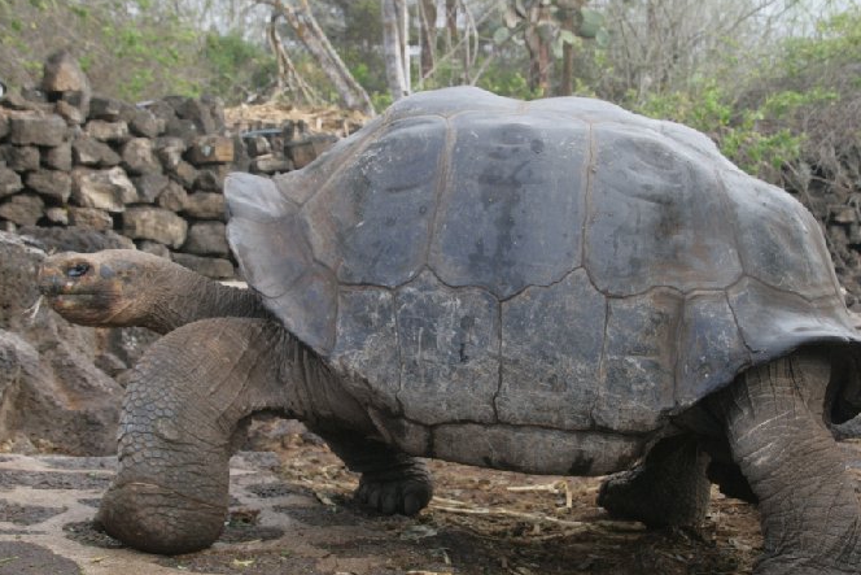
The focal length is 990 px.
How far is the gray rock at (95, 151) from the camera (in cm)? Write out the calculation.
Edges: (72, 148), (119, 157)
Actual size ≈ 37.5 cm
Size in the image = √((119 - 72)² + (157 - 148)²) = 48 px
Distance from the camera = focal length · actual size / size in the image = 990 · 37.5 / 48 = 773.4 cm
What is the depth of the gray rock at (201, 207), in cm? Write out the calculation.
Edges: (184, 206), (225, 210)
Actual size ≈ 35.3 cm
Size in the image = √((225 - 184)² + (210 - 206)²) = 41 px
Distance from the camera = focal length · actual size / size in the image = 990 · 35.3 / 41 = 852.4 cm
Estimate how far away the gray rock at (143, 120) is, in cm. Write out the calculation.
Edges: (128, 122), (163, 122)
Actual size ≈ 29.4 cm
Size in the image = 163 - 128 = 35 px
Distance from the camera = focal length · actual size / size in the image = 990 · 29.4 / 35 = 831.6 cm
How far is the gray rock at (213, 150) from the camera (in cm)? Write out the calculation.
Edges: (186, 151), (234, 149)
Actual size ≈ 41.3 cm
Size in the image = √((234 - 186)² + (151 - 149)²) = 48 px
Distance from the camera = focal length · actual size / size in the image = 990 · 41.3 / 48 = 851.8 cm
